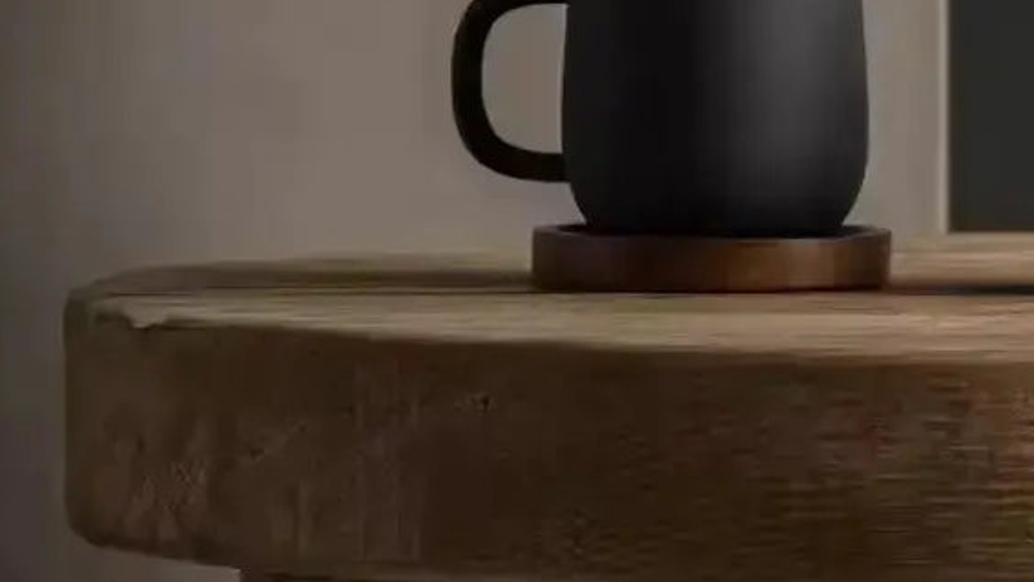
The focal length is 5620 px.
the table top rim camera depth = 161 centimeters
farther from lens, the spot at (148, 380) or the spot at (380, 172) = the spot at (380, 172)
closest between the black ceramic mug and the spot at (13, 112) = the black ceramic mug
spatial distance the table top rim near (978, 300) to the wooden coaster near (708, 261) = 8 centimeters
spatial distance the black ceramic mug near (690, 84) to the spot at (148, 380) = 22 centimeters
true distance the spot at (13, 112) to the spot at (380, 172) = 16 centimeters
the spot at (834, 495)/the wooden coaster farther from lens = the wooden coaster
